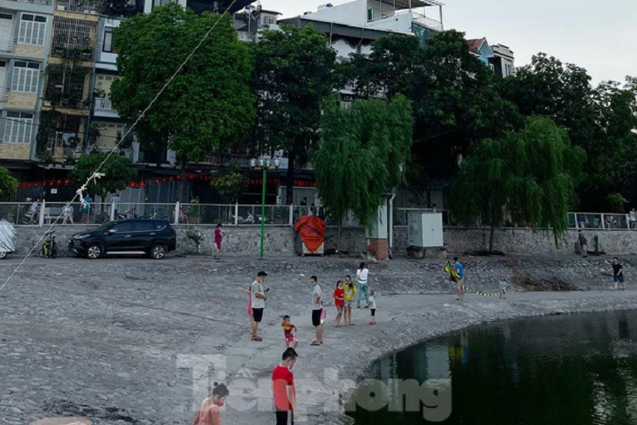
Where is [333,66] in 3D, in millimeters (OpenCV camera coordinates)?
(995, -9845, 32400)

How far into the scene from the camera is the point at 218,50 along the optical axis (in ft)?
93.4

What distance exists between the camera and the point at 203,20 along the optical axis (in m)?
28.7

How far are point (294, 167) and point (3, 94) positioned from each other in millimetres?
20123

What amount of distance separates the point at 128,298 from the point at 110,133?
71.4 ft

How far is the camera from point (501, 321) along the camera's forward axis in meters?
20.8

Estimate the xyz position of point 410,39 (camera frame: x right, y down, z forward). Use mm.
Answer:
(6298, -11855, 33125)

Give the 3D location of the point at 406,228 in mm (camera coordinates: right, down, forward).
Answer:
(5729, 1050, 31302)

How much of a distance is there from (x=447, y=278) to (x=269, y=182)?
17.4 metres

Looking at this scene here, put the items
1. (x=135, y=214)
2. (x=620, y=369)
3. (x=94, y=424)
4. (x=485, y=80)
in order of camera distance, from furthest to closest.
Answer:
1. (x=485, y=80)
2. (x=135, y=214)
3. (x=620, y=369)
4. (x=94, y=424)

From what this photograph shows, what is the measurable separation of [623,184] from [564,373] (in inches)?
1621

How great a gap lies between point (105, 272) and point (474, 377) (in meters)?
14.6

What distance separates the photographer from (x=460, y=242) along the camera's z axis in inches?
1308

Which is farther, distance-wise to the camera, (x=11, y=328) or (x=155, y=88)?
(x=155, y=88)

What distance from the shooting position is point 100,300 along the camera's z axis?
15.9 m

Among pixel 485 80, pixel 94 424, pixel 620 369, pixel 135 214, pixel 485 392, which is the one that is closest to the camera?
pixel 94 424

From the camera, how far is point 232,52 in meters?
28.8

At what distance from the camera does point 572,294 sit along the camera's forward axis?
1047 inches

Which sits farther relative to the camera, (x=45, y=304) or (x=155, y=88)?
(x=155, y=88)

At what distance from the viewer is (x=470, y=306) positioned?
21.3 metres

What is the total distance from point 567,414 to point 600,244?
105ft

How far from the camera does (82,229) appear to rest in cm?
2433

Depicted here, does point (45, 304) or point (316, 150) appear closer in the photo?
point (45, 304)
